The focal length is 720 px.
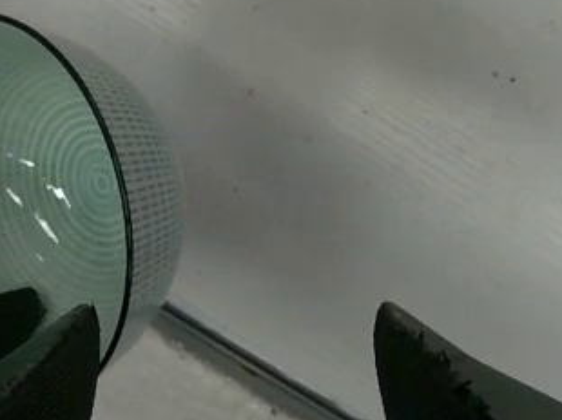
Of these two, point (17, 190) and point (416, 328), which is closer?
point (416, 328)

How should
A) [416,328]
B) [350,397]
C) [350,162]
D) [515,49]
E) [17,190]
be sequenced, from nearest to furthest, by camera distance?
[416,328] < [17,190] < [515,49] < [350,162] < [350,397]

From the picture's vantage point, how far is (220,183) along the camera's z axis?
1.093 ft

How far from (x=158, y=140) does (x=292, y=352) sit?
182 millimetres

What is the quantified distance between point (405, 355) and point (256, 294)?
0.225 meters

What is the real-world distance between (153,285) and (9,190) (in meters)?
0.082

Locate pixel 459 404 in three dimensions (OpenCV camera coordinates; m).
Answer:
(0.023, 0.026, 0.094)

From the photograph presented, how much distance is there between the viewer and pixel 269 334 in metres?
0.353

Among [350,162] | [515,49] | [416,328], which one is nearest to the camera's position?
[416,328]

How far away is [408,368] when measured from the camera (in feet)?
0.402

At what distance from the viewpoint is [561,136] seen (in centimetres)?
28.4

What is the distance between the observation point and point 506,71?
0.282 meters

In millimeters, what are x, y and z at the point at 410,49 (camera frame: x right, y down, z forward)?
(52, -64, 289)

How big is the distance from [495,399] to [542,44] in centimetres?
21.3

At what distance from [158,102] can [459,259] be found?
5.99 inches

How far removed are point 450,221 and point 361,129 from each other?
0.180 ft

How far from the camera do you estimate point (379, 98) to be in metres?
0.299

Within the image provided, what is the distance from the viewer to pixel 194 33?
12.27 inches

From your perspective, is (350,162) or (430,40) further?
(350,162)

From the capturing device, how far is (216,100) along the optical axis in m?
0.319

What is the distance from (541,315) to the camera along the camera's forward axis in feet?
1.021

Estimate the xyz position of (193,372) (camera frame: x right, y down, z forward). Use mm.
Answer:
(-46, 84, 367)
